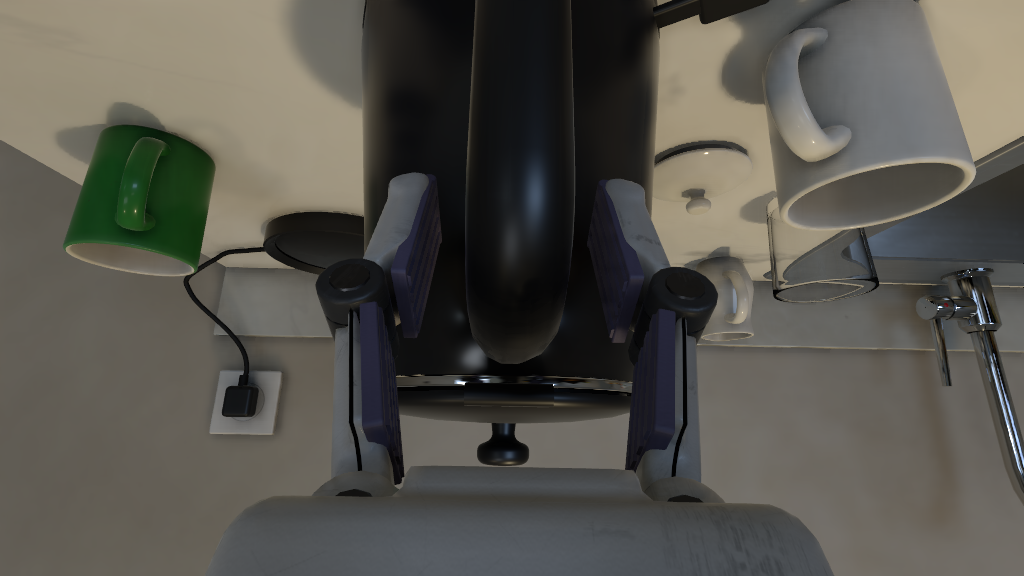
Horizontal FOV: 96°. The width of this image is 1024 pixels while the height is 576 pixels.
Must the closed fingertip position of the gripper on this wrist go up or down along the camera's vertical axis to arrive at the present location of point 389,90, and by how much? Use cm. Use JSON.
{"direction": "up", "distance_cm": 6.5}

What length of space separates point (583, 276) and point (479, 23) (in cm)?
8.7

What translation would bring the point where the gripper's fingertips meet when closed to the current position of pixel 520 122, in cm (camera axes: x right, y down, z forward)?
(0.1, -1.7, -4.4)

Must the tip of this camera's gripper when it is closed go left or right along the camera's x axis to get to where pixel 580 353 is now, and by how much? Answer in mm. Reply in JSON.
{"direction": "right", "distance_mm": 22}

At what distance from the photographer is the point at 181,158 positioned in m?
0.352

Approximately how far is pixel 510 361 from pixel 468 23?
13.1 cm

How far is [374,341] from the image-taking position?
8.9 cm

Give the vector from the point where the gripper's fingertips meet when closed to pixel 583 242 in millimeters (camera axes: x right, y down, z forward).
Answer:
(24, -1, 29)

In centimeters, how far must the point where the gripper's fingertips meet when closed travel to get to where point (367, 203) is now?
9.0

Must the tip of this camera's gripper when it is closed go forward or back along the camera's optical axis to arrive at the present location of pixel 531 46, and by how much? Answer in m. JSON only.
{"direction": "back", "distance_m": 0.040}

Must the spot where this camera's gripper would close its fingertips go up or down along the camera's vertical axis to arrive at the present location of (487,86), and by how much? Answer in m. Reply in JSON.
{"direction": "up", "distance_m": 0.026}

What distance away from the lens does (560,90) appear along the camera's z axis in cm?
9.6

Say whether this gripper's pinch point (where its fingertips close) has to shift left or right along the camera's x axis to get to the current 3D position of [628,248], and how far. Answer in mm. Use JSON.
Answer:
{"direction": "right", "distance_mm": 27}

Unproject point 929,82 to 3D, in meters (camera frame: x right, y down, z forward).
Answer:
(0.191, -0.094, 0.211)

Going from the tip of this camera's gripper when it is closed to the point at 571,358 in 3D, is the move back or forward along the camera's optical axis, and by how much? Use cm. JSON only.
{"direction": "forward", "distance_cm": 2.1}

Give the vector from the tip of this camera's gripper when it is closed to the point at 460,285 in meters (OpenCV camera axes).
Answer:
(-0.019, 0.014, 0.022)

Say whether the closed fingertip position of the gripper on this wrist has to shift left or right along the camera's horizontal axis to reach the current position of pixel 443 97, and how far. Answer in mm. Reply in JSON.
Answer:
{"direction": "left", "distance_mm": 27}

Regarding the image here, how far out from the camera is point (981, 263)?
0.602 meters

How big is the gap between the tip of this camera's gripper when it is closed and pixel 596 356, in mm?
55

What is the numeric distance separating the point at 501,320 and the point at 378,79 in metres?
0.145
